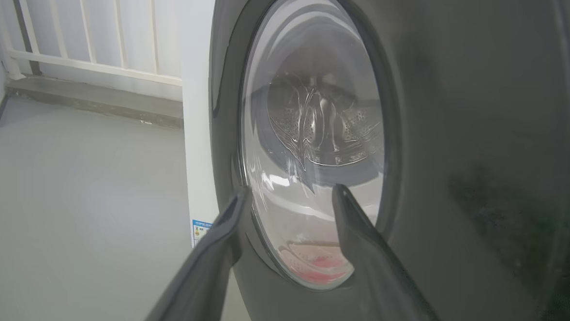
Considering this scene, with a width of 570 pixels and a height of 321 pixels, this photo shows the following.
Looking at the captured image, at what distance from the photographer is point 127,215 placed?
2.390 feet

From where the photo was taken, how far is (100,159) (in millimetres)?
930

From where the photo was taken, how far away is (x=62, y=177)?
0.811 metres

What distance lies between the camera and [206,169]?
49.1cm

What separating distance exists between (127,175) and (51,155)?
1.056 feet

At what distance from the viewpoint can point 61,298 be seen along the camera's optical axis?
1.644ft

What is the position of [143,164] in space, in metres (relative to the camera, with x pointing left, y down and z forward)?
(0.564, 0.018, 0.952)

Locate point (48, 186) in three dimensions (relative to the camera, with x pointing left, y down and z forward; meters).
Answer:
(0.781, 0.087, 0.766)

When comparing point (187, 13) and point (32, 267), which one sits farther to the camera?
point (32, 267)

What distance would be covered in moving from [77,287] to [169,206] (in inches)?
12.21

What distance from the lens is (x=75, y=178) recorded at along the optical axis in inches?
32.39

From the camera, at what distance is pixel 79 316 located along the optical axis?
0.479 meters

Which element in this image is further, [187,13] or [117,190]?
[117,190]

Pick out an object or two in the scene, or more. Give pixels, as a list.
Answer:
- washing machine door (464,129)

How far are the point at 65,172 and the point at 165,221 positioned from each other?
17.97 inches

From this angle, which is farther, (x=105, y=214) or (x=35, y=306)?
(x=105, y=214)

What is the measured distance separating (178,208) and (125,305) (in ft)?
1.025

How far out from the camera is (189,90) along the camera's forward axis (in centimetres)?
41.1
